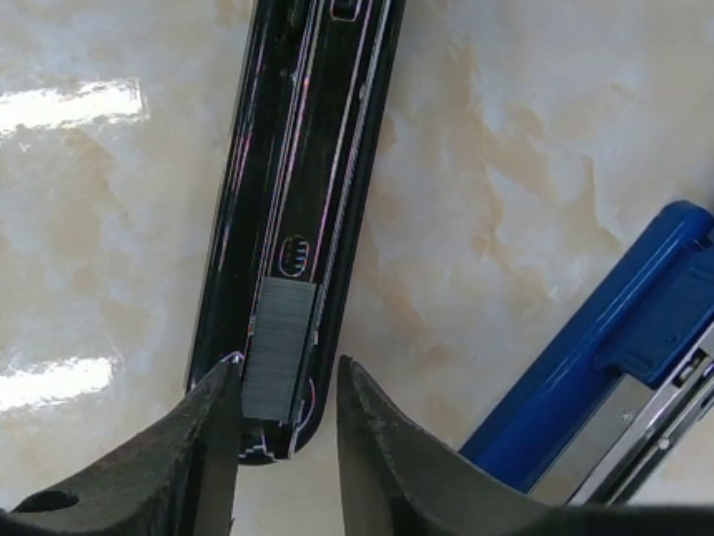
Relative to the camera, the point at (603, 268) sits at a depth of 7.3 in.
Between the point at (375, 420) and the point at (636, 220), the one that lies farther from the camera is the point at (636, 220).
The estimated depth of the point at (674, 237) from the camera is 7.0 in.
